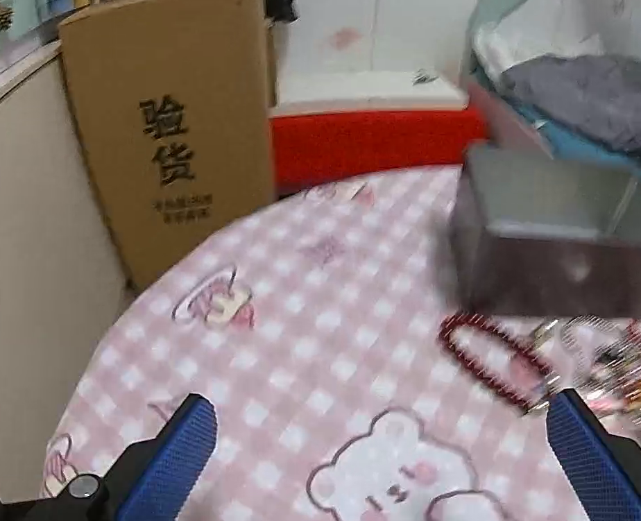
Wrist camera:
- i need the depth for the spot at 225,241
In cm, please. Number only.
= 30.7
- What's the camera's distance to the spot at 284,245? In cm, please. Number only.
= 30.1
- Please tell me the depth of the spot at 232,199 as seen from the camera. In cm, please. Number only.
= 105.1
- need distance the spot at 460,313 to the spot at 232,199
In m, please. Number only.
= 0.879
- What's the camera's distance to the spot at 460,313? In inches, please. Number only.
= 9.8
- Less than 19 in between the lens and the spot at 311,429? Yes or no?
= Yes
